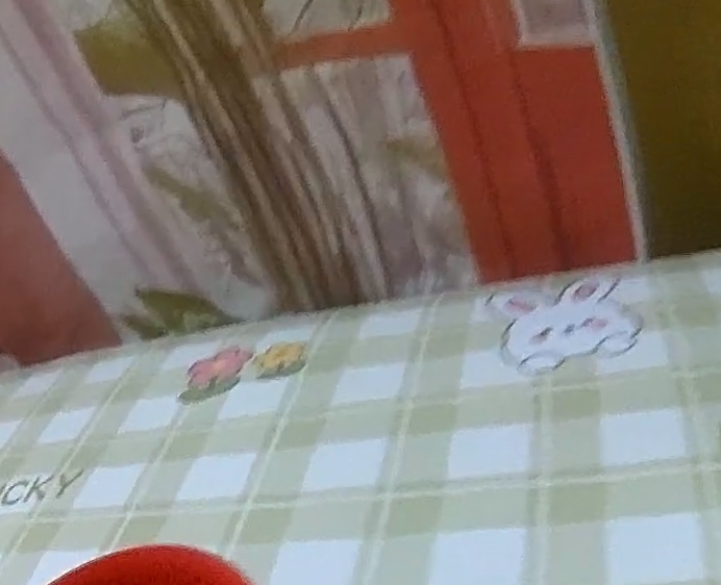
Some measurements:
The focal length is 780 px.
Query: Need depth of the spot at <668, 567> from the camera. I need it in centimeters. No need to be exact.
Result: Somewhere near 25cm.
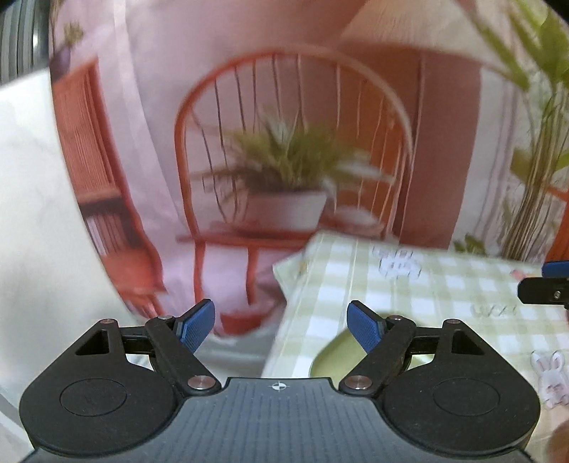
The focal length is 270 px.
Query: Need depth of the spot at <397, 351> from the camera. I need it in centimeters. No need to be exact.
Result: Somewhere near 7cm.
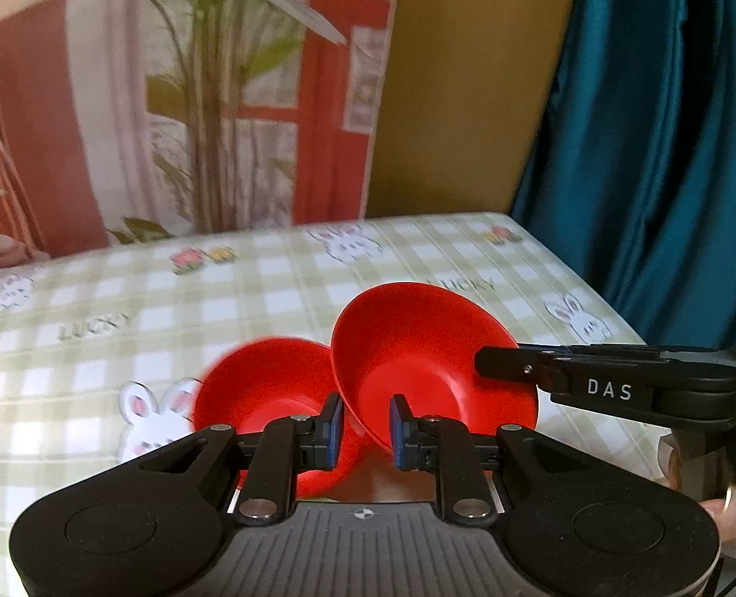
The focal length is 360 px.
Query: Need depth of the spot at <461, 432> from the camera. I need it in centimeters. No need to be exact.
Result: Somewhere near 9cm.
